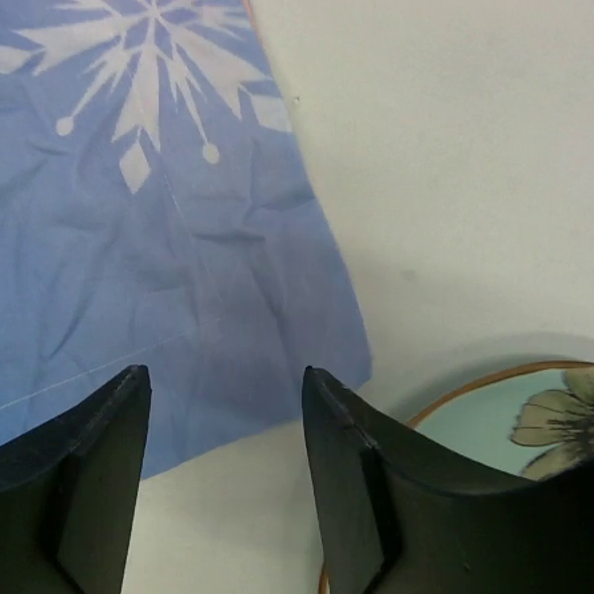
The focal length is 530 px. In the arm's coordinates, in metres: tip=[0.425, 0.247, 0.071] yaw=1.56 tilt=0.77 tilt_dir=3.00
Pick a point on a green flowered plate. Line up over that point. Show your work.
Green flowered plate: pixel (529, 419)
Spot straight below the gripper: (206, 340)
Error right in the image: about 0.135 m
Error up in the image: about -0.037 m
Image right, in the arm's axes = (cos(yaw), sin(yaw)) = (cos(1.56), sin(1.56)) = (0.011, 1.000)
Image up, in the arm's axes = (-sin(yaw), cos(yaw)) = (-1.000, 0.011)
Move = error right * image right + error up * image up = 0.135 * (0.011, 1.000) + (-0.037) * (-1.000, 0.011) = (0.038, 0.135) m
Goal = tip + move = (0.425, 0.247) + (0.038, 0.135) = (0.463, 0.382) m
Length of the move = sqrt(0.038^2 + 0.135^2) = 0.140 m
Lined up before moving (within 0.02 m)? 0.140 >= 0.02, so no
